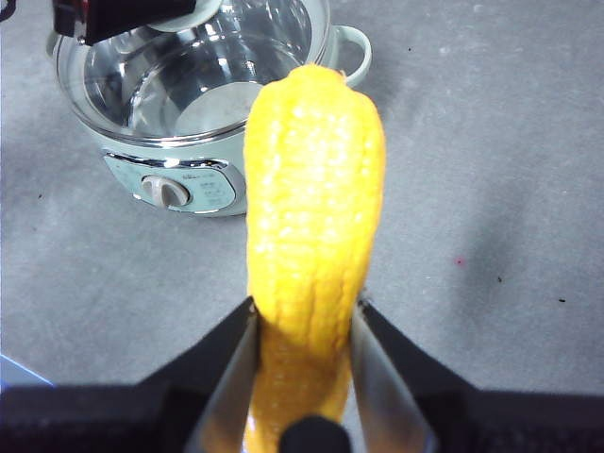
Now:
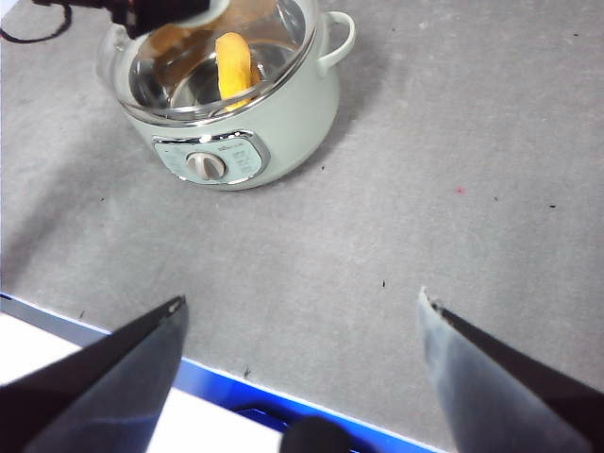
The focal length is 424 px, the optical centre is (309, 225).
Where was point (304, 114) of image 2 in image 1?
hidden
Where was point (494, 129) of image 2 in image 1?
[507, 193]
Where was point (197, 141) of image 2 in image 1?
[158, 163]
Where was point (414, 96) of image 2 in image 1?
[423, 136]
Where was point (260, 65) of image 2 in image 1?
[250, 63]
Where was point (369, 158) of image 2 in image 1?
hidden
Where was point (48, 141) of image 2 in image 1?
out of view
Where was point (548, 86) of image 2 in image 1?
[575, 152]
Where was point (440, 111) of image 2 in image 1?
[449, 160]
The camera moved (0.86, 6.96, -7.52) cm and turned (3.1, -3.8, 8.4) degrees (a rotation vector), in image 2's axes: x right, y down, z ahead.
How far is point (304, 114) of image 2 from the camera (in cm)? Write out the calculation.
In image 1: hidden, so can't triangulate
Depth ≈ 45.0 cm
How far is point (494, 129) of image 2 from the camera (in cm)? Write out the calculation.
In image 1: (507, 193)
Lens distortion: small
Corrected for the turn = (507, 193) rotated by (-3.1, 3.8, -8.4) degrees = (536, 184)
Shift in y = 184 - 129 = 55 px
Pixels from centre = 184 - 225 = -41 px
Depth = (focal length · move down - pixels from centre · move ahead) / shift = (424 · 6.96 - (-41) · (-7.52)) / 55 = (2951.04 - 308.32) / 55 = 2642.72 / 55 = 48.0 cm
